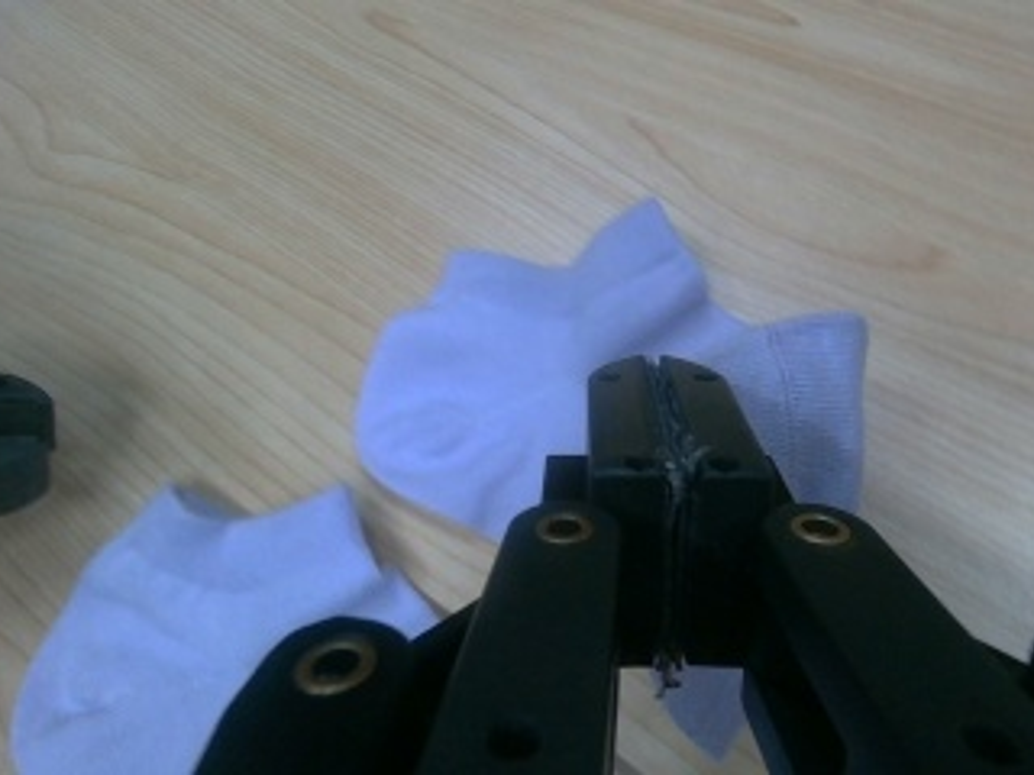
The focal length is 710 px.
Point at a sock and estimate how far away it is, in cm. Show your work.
Position in the image: (208, 579)
Edge pixels: (14, 730), (356, 521)
Size in the image = √((356 − 14)² + (730 − 521)²) = 401 px
Real size ≈ 9.9 cm
Depth = focal length × real size / size in the image = 710 × 9.9 / 401 = 17.5 cm
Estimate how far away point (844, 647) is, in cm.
5.5
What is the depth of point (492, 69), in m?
0.236
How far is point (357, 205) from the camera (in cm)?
22.3
